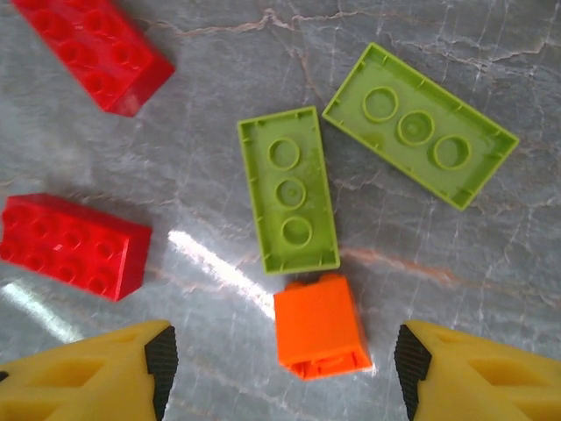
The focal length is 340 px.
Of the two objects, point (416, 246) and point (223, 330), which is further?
point (223, 330)

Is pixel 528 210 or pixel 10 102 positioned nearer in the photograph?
pixel 528 210

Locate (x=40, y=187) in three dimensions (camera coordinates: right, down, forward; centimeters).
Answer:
(-12.3, -1.0, 17.2)

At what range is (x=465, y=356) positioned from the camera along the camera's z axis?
0.069 metres

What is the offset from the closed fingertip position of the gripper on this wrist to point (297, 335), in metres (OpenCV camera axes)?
(0.005, 0.014, 0.037)

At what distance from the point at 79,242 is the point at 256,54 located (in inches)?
4.39

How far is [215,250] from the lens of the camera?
16.0cm

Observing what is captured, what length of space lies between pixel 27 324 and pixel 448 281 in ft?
0.707

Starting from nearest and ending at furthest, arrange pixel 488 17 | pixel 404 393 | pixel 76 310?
1. pixel 404 393
2. pixel 488 17
3. pixel 76 310

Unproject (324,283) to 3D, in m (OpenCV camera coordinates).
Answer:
(0.017, 0.031, 0.140)

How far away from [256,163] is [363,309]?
0.259 ft

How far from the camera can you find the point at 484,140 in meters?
0.125

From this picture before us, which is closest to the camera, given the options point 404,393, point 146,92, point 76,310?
point 404,393

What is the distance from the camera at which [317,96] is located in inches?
5.62

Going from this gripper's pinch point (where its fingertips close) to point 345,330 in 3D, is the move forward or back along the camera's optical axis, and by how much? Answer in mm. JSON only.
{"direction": "forward", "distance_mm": 32}

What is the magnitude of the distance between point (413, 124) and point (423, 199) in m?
0.032

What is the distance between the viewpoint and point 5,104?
169mm

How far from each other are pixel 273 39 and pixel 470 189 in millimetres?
99

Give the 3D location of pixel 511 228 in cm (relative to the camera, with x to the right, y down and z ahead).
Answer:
(9.1, 0.8, 13.6)

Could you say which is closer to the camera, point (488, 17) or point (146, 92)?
point (488, 17)

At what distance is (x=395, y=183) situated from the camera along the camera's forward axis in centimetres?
14.2

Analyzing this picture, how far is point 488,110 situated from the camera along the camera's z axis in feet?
0.434

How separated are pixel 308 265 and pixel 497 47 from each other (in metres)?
0.111

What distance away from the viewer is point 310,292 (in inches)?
5.50

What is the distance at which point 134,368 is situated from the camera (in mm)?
69

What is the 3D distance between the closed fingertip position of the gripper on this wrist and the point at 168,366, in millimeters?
31

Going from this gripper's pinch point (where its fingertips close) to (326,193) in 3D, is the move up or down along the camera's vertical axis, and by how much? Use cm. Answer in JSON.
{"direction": "up", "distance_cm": 4.1}
